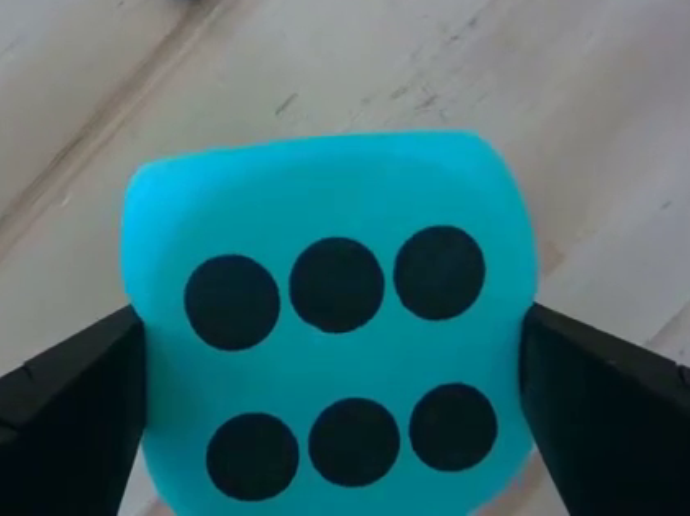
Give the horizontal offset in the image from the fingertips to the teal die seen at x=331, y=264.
0.002 meters left
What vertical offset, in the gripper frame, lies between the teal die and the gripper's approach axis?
0.017 meters up
